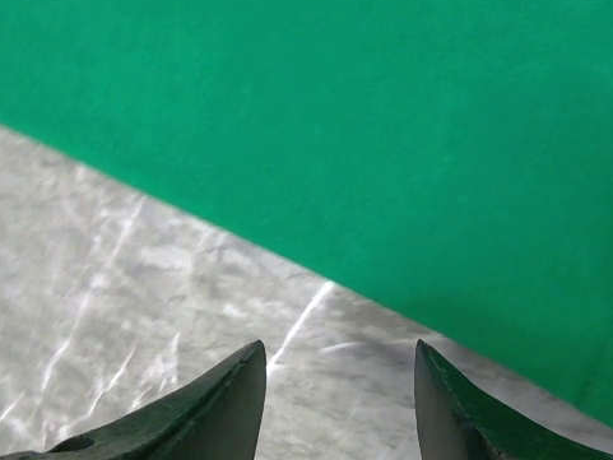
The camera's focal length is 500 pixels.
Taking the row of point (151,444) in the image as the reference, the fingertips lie above it.
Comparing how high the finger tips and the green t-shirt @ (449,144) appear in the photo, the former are lower.
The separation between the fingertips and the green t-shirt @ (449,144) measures 6.8cm.
